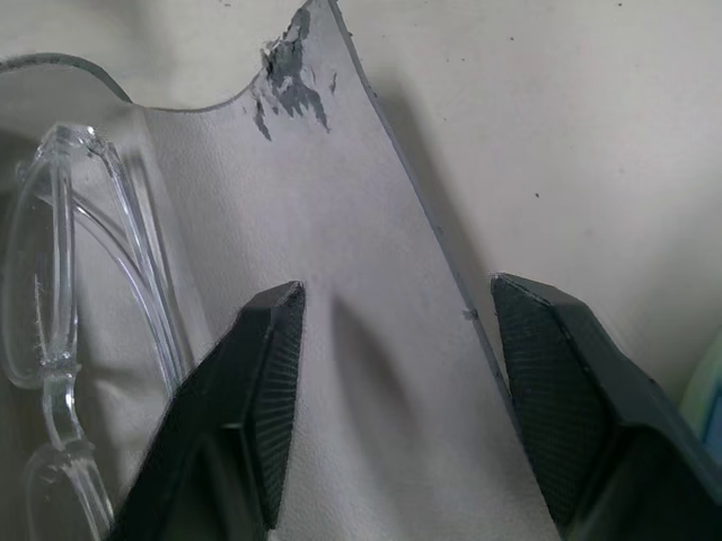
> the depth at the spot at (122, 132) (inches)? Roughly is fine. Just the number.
6
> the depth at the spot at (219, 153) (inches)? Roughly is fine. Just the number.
6
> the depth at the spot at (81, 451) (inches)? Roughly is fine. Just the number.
5
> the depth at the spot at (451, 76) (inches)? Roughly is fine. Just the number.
6
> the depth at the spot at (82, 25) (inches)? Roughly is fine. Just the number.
6
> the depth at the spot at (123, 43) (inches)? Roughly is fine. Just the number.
6
